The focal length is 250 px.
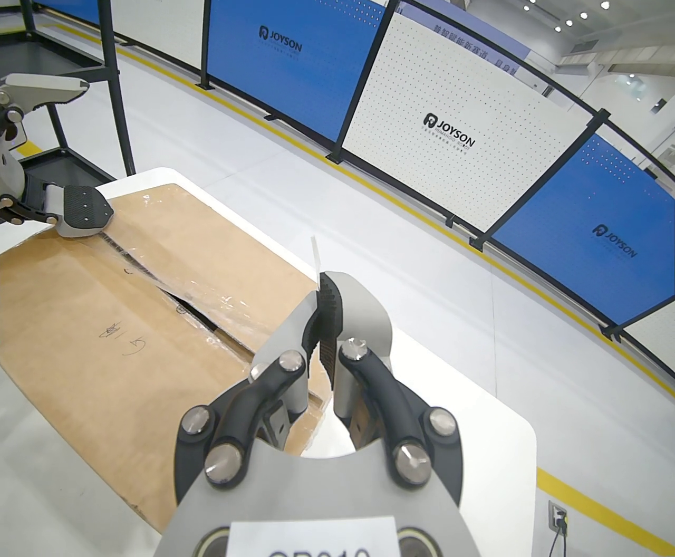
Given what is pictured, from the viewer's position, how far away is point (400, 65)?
1.654 metres

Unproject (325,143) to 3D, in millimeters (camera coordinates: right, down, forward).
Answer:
(-17, -1123, 2098)

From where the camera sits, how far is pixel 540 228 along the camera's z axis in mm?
1897

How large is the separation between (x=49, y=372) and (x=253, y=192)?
1.505 meters

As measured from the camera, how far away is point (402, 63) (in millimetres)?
1647

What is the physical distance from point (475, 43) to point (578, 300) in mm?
2150

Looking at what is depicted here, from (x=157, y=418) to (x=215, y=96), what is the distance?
2.699 meters

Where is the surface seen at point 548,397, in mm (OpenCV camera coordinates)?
(1260, 677, 1369)

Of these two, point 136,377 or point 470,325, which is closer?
point 136,377

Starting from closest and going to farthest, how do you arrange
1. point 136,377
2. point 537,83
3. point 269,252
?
point 136,377
point 269,252
point 537,83

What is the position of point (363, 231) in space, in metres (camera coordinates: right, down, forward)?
(0.233, -0.295, 1.667)

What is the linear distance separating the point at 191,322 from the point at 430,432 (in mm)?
217

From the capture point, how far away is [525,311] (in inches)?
70.44

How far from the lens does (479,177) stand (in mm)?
1885

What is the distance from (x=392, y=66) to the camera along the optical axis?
1.680 meters

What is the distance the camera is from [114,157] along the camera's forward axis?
1340 mm

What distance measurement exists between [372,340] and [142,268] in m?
0.246

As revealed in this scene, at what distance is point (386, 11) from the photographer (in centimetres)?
146.4

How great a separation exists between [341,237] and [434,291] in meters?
0.665

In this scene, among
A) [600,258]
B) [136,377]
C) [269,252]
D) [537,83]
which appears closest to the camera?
[136,377]

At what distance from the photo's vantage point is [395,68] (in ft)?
5.513

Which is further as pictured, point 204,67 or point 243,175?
point 204,67

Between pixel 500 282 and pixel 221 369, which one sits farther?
pixel 500 282
